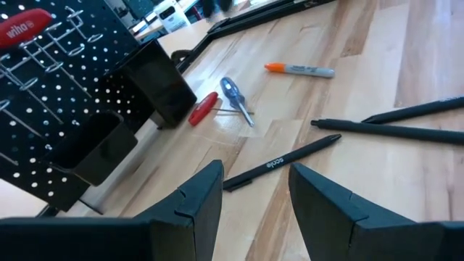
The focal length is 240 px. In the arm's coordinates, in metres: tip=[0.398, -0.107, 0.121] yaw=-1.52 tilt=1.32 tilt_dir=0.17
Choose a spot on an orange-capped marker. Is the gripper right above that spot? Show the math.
Orange-capped marker: at (299, 70)
Where the gripper would land: below the picture
Gap right in the picture ≈ 0.058 m
Gap up in the picture ≈ 0.266 m
Picture right, in the arm's axes = (cos(yaw), sin(yaw)) = (cos(-1.52), sin(-1.52)) = (0.051, -0.999)
Picture up, in the arm's axes = (-sin(yaw), cos(yaw)) = (0.999, 0.051)
Move = gap right × picture right + gap up × picture up = 0.058 × (0.051, -0.999) + 0.266 × (0.999, 0.051) = (0.269, -0.044) m
Target = tip + move = (0.398, -0.107) + (0.269, -0.044) = (0.667, -0.151) m
Distance to move = √(0.269² + (-0.044)²) = 0.273 m
Lined up (within 0.02 m)? 0.273 ≥ 0.02, so no
